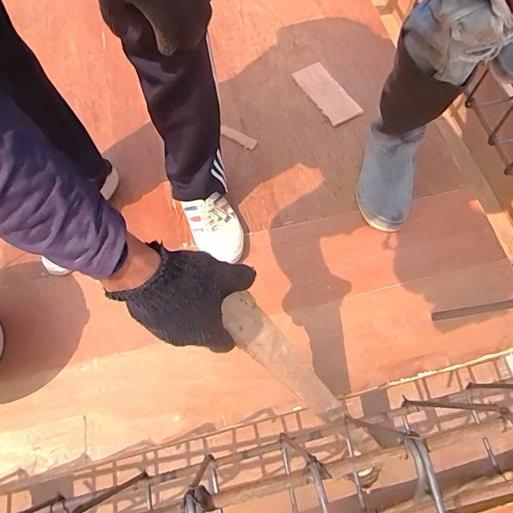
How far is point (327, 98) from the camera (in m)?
0.917
